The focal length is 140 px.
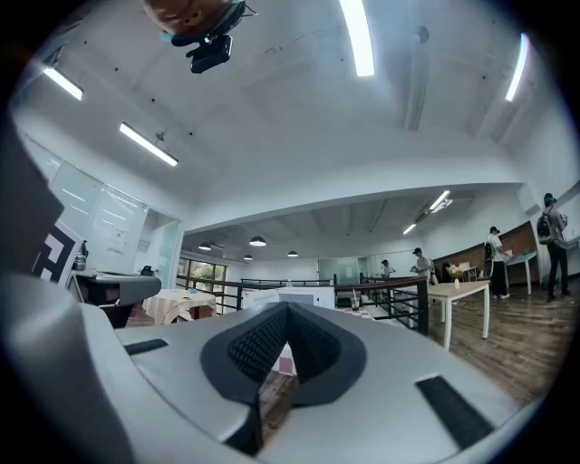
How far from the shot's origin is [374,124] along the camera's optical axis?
1.626 m

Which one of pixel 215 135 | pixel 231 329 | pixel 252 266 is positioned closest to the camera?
pixel 231 329

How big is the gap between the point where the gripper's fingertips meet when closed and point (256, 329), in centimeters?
3.9

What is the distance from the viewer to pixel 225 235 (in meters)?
5.099

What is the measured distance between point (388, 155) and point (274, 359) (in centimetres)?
246.4

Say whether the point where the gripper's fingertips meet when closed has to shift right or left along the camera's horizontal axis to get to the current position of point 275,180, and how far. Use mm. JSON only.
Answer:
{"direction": "left", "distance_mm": 221}

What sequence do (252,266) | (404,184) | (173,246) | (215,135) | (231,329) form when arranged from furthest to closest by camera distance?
(252,266)
(173,246)
(215,135)
(404,184)
(231,329)

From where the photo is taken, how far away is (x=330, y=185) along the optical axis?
1863mm

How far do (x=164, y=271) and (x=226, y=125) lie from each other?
358.4 centimetres

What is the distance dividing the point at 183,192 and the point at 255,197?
2.267m

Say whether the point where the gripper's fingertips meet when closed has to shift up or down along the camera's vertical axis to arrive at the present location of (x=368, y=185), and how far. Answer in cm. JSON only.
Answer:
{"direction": "up", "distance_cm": 73.1}

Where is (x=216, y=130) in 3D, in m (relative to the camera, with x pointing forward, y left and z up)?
(1.879, 1.252, 1.817)

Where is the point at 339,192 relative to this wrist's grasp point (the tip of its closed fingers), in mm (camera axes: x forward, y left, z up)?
(1683, -715, 648)

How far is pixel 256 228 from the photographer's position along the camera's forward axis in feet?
15.461

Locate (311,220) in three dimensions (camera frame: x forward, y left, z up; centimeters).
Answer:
(415.8, -70.6, 45.3)

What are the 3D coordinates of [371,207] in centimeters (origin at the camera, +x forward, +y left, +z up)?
(335.5, -224.5, 74.6)

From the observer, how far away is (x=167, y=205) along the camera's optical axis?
259.2 centimetres

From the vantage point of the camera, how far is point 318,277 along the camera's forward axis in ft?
15.991

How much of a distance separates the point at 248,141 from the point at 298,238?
395.7 centimetres

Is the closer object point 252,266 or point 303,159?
point 303,159

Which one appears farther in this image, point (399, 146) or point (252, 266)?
point (252, 266)

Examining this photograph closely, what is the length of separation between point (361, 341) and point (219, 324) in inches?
2.93

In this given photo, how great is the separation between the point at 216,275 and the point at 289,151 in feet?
18.110

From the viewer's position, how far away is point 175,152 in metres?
2.097

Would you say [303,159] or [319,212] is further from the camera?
[319,212]

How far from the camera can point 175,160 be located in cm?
168.7

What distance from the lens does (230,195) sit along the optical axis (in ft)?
8.741
